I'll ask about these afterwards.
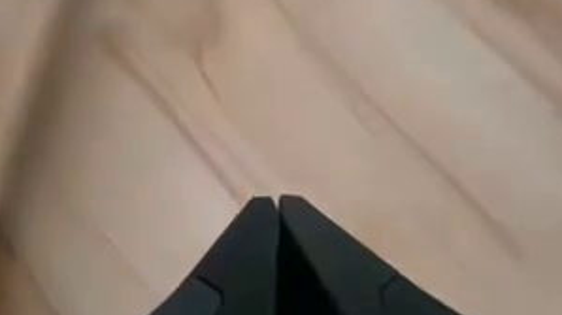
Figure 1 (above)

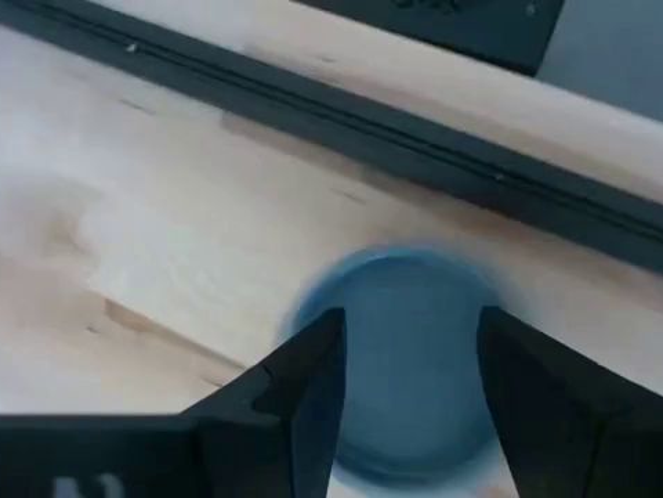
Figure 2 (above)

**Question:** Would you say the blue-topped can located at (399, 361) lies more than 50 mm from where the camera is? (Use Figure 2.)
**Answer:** yes

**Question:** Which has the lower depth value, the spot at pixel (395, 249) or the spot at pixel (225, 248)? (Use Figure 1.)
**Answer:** The spot at pixel (225, 248), by the look of it.

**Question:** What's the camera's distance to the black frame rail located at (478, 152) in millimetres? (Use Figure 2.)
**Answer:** 147 mm from the camera.

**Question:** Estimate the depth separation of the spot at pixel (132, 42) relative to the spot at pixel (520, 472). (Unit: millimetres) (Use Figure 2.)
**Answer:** Something like 112 mm.

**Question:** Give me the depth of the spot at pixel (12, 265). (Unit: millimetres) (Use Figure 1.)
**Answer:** 214 mm.

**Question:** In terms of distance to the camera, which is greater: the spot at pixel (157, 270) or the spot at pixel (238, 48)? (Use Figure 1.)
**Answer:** I'd go with the spot at pixel (238, 48).

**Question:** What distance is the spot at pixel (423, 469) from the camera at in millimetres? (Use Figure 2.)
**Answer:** Around 121 mm.

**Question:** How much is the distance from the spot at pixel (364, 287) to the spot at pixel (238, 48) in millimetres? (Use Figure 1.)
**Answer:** About 197 mm.

